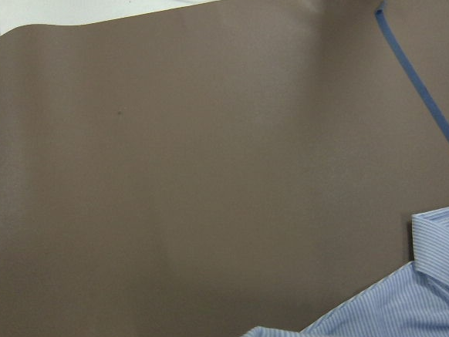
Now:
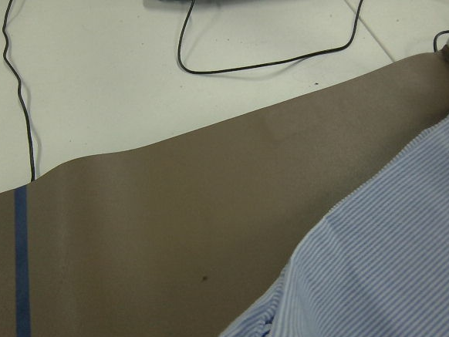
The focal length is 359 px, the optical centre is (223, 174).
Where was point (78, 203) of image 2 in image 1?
[28, 60]
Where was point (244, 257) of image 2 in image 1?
[150, 104]
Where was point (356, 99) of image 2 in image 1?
[254, 8]
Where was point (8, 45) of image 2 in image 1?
out of view
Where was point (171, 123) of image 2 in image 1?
hidden
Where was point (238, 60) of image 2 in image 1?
out of view
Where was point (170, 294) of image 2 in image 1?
[93, 123]
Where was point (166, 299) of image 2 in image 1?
[89, 125]
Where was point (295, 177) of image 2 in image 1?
[197, 56]
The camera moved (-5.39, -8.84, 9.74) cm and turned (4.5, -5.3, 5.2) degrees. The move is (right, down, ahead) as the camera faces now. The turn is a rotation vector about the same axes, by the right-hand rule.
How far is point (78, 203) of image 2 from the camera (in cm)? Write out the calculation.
Match in image 1: (28, 60)
Lens distortion: small
Corrected for the turn = (28, 60) rotated by (-4.5, 5.3, -5.2) degrees = (65, 110)
Disparity in y = 110 - 203 = -93 px
Pixels from centre = 110 - 174 = -64 px
Depth = (focal length × move down - pixels from centre × move ahead) / disparity = (359 × (-8.84) - (-64) × 9.74) / (-93) = (-3173.56 - (-623.36)) / (-93) = -2550.2 / (-93) = 27.4 cm
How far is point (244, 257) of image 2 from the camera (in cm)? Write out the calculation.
Match in image 1: (150, 104)
Lens distortion: small
Corrected for the turn = (150, 104) rotated by (-4.5, 5.3, -5.2) degrees = (180, 139)
Disparity in y = 139 - 257 = -118 px
Pixels from centre = 139 - 174 = -35 px
Depth = (focal length × move down - pixels from centre × move ahead) / disparity = (359 × (-8.84) - (-35) × 9.74) / (-118) = (-3173.56 - (-340.9)) / (-118) = -2832.66 / (-118) = 24.0 cm
